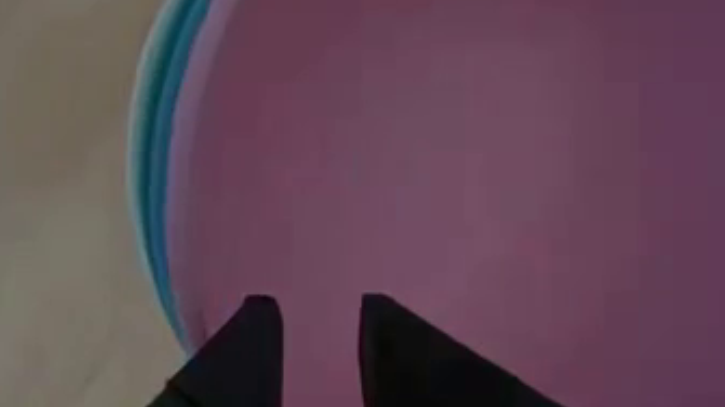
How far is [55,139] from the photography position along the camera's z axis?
0.677 feet

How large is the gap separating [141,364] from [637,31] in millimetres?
178

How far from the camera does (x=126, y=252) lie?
0.730 feet

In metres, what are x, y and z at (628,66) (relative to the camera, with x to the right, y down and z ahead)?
(0.061, -0.032, 0.172)

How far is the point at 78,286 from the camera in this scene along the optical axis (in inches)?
8.60

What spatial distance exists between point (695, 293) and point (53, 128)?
0.180m

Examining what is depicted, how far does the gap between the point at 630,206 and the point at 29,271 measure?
6.83 inches

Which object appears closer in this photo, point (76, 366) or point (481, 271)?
point (481, 271)

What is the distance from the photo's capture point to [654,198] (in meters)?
0.177

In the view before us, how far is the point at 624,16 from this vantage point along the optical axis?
0.551 feet

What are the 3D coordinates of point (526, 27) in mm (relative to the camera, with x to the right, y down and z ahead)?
(37, -40, 166)

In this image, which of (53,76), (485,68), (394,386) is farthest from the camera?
(53,76)

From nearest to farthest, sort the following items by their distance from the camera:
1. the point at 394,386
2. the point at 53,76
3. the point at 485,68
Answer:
the point at 394,386
the point at 485,68
the point at 53,76

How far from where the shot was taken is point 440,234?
0.166 metres

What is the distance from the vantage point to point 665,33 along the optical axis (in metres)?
0.169

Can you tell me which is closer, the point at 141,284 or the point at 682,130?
the point at 682,130

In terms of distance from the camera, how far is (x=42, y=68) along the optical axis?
20.1cm

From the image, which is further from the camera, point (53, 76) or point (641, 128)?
point (53, 76)

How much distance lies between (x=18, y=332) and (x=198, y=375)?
16.8cm

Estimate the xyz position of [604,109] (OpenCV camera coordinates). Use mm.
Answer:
(56, -22, 175)

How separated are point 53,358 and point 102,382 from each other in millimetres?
19

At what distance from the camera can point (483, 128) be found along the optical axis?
16.8 centimetres

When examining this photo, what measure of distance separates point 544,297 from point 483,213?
0.025 meters
